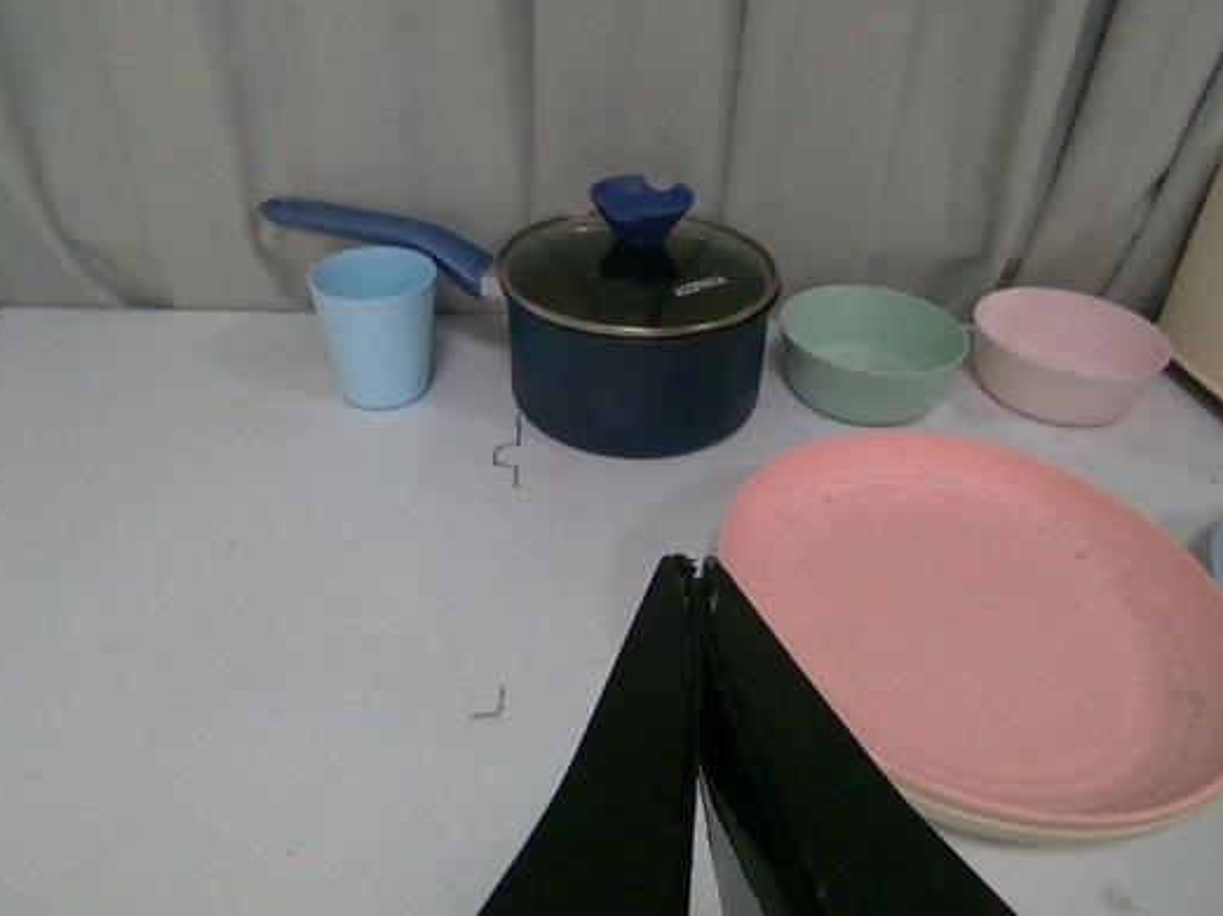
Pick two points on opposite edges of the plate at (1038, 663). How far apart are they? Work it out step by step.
Actual size: about 22.8 cm
Opposite edges: (849, 435), (1171, 821)
Size in the image = sqrt((1171 - 849)^2 + (821 - 435)^2) = 503 px
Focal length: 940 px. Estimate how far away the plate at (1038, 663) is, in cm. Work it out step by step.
Depth = focal length * actual size / size in the image = 940 * 22.8 / 503 = 42.6 cm
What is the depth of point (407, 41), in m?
0.558
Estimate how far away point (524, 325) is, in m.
0.532
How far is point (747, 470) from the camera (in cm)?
54.5
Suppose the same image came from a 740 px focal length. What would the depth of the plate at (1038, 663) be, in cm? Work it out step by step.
Depth = focal length * actual size / size in the image = 740 * 22.8 / 503 = 33.5 cm
